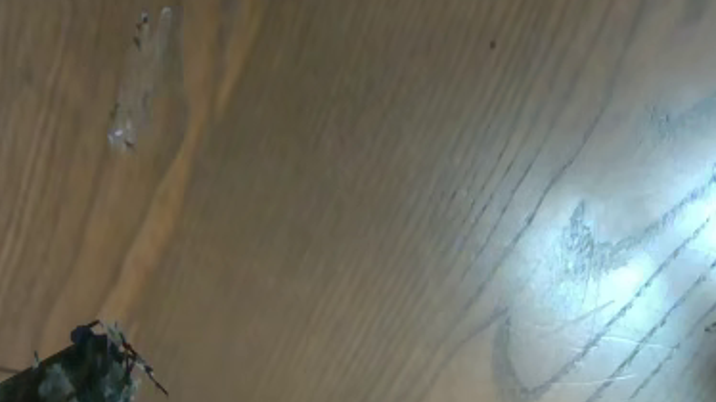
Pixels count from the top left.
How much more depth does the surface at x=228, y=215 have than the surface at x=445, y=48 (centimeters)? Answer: 6 cm
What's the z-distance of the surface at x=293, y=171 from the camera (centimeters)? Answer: 32 cm
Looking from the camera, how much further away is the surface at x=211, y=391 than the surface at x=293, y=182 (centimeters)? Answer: 6 cm
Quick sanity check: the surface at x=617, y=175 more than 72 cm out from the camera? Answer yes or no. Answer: No
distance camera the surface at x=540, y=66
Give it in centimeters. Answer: 28 cm
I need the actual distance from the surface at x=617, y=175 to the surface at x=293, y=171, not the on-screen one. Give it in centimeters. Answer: 16 cm
